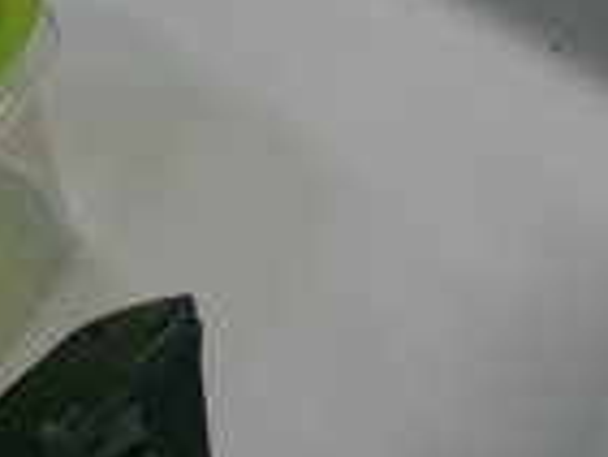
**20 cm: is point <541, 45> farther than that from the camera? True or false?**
True.

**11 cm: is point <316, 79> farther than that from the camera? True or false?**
True.

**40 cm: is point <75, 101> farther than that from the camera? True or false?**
False.

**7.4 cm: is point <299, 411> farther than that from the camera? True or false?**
True.

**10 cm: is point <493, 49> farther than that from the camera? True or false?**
True.

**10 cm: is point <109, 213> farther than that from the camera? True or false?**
True.

